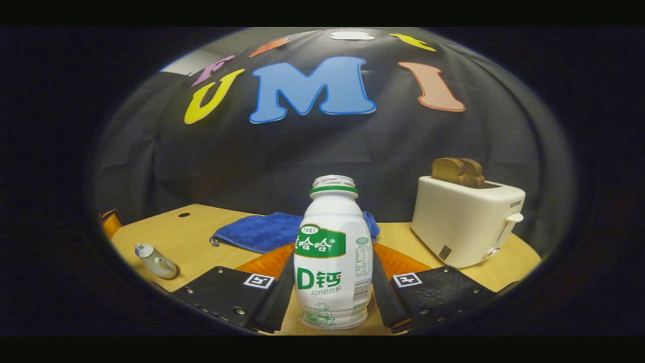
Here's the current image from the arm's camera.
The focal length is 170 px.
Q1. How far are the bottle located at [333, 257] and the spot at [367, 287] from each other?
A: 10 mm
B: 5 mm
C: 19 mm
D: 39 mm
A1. D

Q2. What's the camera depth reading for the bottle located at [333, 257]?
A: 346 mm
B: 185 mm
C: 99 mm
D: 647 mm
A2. C

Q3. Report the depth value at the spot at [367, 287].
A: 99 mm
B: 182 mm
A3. A

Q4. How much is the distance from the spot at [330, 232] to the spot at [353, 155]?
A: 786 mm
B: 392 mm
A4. B

